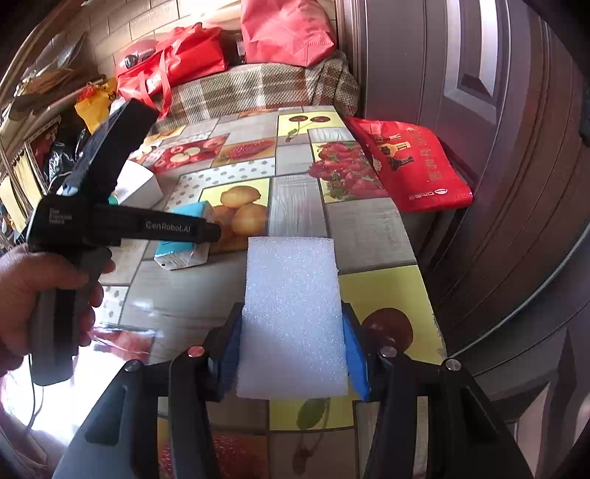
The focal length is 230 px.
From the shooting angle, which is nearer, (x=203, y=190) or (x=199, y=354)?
(x=199, y=354)

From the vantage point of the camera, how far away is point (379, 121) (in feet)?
1.77

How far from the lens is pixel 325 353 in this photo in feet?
0.31

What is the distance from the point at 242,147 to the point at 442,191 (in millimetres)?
403

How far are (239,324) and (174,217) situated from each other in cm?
8.4

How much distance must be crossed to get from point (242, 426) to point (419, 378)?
0.391 feet

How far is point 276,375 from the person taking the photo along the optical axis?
0.09 meters

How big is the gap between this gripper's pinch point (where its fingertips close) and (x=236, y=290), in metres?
0.08

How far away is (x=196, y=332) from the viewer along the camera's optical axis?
16.4cm

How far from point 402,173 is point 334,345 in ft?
1.57

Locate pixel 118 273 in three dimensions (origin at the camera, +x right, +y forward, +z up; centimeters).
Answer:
(-20.7, 21.3, -2.9)

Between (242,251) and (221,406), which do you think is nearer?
(221,406)

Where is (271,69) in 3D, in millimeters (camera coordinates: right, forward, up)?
(-58, 470, 485)

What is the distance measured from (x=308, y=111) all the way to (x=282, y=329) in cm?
49.2

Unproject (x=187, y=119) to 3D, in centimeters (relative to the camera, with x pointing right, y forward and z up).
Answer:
(-34.5, 60.4, 43.1)

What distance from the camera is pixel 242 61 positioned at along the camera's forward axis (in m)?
0.56

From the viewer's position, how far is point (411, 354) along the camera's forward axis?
0.13 metres

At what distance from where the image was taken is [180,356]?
0.221 ft

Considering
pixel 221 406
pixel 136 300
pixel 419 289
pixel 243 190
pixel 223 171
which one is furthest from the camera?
pixel 223 171

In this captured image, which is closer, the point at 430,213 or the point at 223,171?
the point at 223,171

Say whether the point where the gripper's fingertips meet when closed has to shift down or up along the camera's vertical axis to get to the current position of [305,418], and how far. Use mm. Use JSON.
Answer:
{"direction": "down", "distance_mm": 71}

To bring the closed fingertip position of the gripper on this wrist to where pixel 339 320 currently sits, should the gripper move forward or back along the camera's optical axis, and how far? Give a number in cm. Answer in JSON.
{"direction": "back", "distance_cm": 2.4}

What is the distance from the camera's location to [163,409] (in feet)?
0.40

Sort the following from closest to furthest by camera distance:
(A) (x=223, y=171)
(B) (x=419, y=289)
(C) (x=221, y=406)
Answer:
(C) (x=221, y=406) → (B) (x=419, y=289) → (A) (x=223, y=171)

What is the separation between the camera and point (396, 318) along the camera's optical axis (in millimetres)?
152

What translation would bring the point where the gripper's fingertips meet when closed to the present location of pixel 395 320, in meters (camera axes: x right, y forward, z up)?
(0.075, 0.022, -0.016)

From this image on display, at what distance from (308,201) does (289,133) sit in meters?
0.20
